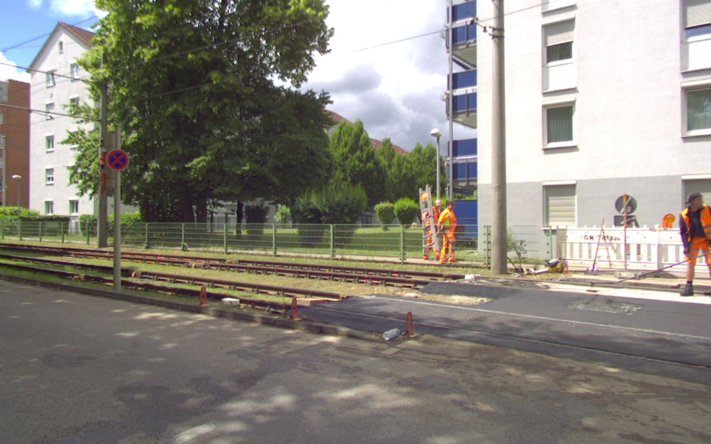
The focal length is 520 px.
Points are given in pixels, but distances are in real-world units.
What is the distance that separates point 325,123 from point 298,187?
11.4 feet

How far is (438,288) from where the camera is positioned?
10.5m

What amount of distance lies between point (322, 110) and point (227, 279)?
590 inches

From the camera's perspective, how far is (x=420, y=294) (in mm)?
10377

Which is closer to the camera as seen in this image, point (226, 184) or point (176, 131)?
point (226, 184)

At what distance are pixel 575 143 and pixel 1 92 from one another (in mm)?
71192

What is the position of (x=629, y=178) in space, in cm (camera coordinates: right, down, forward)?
(863, -137, 1727)

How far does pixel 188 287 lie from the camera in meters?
11.5

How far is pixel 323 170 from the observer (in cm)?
2509

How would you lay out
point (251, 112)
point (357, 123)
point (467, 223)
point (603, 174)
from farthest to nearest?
1. point (357, 123)
2. point (251, 112)
3. point (467, 223)
4. point (603, 174)

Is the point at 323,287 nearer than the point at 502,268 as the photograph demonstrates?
Yes

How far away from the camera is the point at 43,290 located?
9.44 meters

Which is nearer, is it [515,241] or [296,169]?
[515,241]

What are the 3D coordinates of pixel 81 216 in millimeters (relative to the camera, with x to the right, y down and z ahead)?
(-22141, -418, 40569)

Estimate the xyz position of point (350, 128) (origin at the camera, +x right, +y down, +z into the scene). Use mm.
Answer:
(-673, -10828, 62147)

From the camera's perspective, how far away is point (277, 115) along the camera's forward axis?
22.8m

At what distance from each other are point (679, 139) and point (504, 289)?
10151 millimetres

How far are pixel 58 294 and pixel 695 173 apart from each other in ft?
56.7

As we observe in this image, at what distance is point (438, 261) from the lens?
14814 mm

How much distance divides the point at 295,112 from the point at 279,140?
8.54 ft

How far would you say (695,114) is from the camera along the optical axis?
16743 mm

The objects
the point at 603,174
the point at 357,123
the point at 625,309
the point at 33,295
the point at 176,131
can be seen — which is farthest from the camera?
the point at 357,123

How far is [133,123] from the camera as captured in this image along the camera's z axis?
22.8 m
